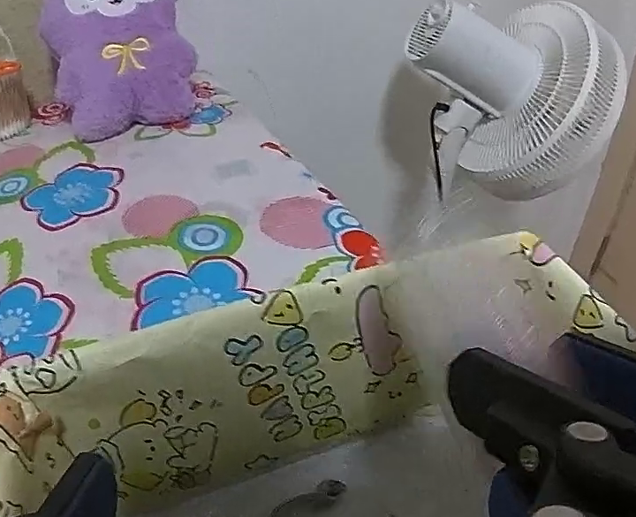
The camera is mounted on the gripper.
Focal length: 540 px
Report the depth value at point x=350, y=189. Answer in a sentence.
Point x=350, y=189 appears at a camera distance of 0.862 metres.

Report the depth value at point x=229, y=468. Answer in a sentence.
Point x=229, y=468 appears at a camera distance of 0.187 metres.

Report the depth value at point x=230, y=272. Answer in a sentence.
Point x=230, y=272 appears at a camera distance of 0.323 metres.

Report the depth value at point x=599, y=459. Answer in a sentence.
Point x=599, y=459 appears at a camera distance of 0.066 metres.

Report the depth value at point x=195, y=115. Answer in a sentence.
Point x=195, y=115 appears at a camera distance of 0.507 metres.

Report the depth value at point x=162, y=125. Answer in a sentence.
Point x=162, y=125 appears at a camera distance of 0.490 metres.

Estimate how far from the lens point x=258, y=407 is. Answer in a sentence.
From where the picture was taken, point x=258, y=407 is about 0.174 metres away.

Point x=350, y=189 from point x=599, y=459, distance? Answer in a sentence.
A string stretched from point x=350, y=189 to point x=599, y=459 would measure 0.808 metres.

